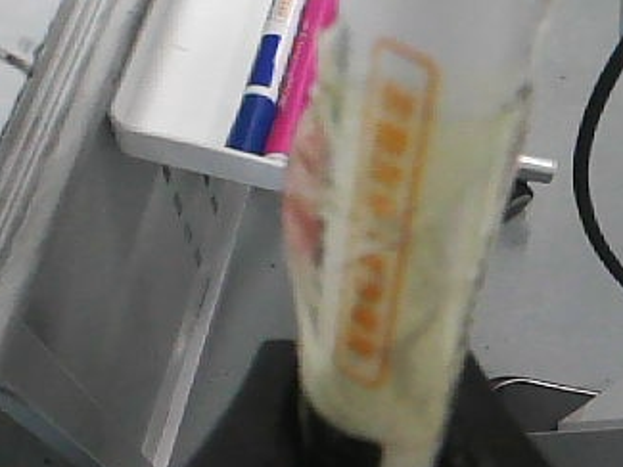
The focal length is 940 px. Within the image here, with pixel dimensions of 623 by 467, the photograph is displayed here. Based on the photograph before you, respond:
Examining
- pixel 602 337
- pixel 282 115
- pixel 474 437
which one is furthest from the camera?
pixel 602 337

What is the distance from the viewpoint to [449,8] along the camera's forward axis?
6.0 cm

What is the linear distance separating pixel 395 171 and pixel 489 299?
1.08m

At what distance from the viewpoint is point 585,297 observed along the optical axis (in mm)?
1122

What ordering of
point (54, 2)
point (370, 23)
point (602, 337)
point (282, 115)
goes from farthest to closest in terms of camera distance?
point (602, 337)
point (282, 115)
point (54, 2)
point (370, 23)

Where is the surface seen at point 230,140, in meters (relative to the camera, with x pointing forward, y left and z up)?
(0.411, 0.035, 0.040)

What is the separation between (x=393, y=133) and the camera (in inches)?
2.62

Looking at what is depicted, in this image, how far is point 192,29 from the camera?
44.6 centimetres

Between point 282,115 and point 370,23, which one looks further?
point 282,115

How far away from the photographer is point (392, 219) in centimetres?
7.1

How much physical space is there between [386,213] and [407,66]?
0.49 inches

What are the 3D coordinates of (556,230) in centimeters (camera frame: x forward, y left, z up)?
(115.7, -30.3, 0.3)

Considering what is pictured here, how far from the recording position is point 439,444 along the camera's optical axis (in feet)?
0.29

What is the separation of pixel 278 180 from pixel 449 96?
0.34m

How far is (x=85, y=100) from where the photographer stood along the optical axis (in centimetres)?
24.3

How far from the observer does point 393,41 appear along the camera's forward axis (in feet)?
0.21

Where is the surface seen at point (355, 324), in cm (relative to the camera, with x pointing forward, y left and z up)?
(7.9, -0.4, -0.7)

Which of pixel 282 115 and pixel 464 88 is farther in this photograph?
pixel 282 115

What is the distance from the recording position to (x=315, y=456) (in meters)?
0.09

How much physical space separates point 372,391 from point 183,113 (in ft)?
1.16

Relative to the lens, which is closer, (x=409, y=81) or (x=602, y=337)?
(x=409, y=81)

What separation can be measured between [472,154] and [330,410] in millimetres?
30
